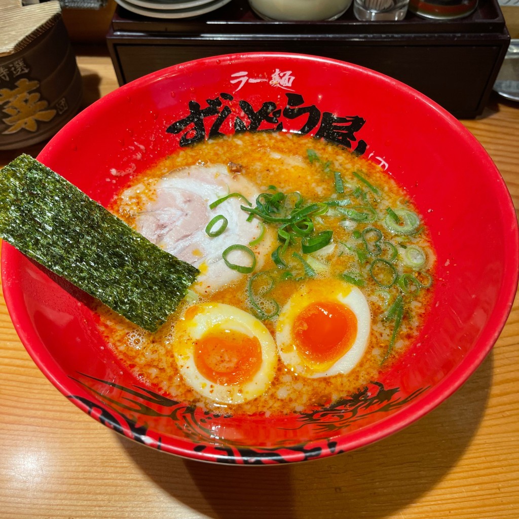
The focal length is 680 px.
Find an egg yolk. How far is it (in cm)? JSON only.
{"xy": [228, 357], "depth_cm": 28.9}
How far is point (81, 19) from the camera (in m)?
0.414
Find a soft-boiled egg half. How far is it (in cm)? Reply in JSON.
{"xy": [224, 352], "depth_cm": 28.9}
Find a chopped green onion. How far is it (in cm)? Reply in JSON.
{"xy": [398, 320], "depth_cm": 29.9}
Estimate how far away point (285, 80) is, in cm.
34.2
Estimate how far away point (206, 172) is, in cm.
35.1
